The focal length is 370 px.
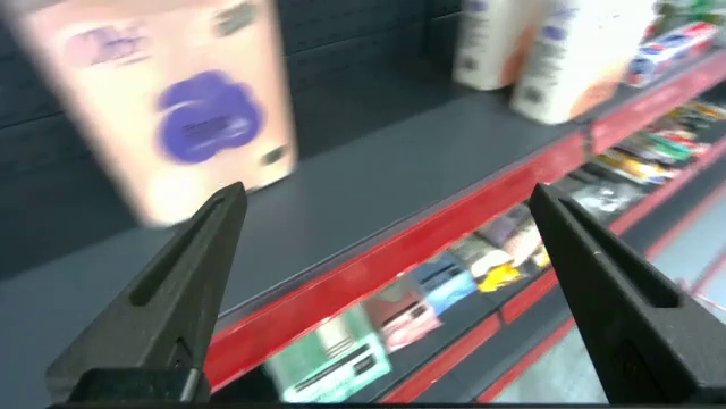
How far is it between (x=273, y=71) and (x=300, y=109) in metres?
0.183

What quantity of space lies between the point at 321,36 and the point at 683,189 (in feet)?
5.586

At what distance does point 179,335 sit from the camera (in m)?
0.080

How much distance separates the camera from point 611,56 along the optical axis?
0.421 meters

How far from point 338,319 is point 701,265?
1.569m

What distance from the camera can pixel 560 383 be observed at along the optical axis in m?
1.126

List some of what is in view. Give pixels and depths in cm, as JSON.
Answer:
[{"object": "purple-marked pack", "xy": [180, 102], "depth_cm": 28.5}]

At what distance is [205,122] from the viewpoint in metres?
0.304

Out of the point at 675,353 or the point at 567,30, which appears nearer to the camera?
the point at 675,353

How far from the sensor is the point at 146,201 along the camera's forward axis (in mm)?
321

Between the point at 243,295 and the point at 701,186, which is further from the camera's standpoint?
the point at 701,186

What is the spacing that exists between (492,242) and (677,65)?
0.435m

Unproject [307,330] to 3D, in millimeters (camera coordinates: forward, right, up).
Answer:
(304, -45, -97)

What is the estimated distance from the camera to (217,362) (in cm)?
26.5

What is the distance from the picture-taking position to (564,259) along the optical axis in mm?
106

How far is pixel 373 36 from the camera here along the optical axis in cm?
57.1

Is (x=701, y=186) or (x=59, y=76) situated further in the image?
(x=701, y=186)

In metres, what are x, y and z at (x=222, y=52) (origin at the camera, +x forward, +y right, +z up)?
(0.282, -0.108, 0.122)
